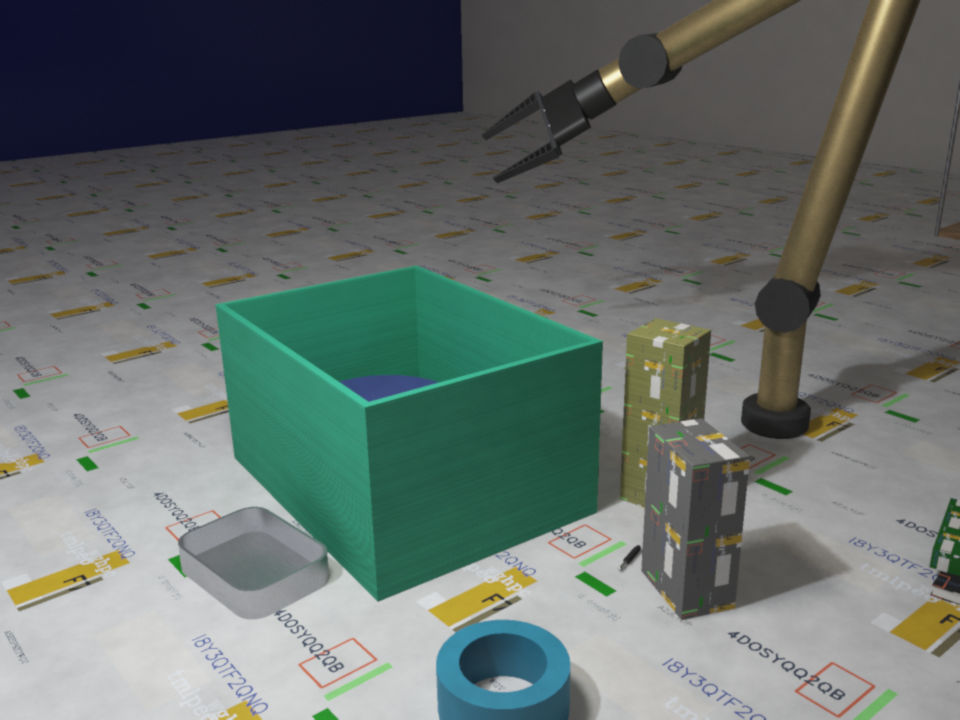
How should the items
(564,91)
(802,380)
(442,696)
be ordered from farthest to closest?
(802,380), (564,91), (442,696)

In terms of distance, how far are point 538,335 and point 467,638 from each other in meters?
0.412

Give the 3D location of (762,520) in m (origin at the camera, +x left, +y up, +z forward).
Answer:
(-0.333, -0.189, 1.097)

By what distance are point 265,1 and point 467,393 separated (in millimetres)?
3781

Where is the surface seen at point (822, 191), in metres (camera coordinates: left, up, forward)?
(-0.432, 0.212, 1.174)

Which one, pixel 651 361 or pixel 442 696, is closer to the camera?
pixel 442 696

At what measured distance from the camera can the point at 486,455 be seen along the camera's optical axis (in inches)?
38.88

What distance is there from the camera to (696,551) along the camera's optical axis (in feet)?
2.946

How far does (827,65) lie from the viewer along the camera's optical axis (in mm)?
3403

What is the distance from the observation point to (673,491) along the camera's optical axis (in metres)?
0.906

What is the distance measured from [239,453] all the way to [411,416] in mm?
421

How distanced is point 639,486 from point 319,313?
0.486m

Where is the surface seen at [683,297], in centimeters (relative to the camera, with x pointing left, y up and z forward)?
(-41.7, 12.8, 190.7)

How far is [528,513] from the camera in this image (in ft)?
3.446

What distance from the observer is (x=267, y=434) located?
1.131 metres

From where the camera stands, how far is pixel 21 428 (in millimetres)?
1367

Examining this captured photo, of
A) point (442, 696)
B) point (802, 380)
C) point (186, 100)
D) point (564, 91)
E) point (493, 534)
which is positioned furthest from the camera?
point (186, 100)

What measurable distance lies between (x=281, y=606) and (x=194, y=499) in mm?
275

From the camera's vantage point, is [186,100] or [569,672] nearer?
[569,672]

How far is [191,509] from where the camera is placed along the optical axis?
44.93 inches

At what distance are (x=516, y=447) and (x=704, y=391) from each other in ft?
0.818

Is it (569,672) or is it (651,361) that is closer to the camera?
(569,672)

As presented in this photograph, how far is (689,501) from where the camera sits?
2.874ft
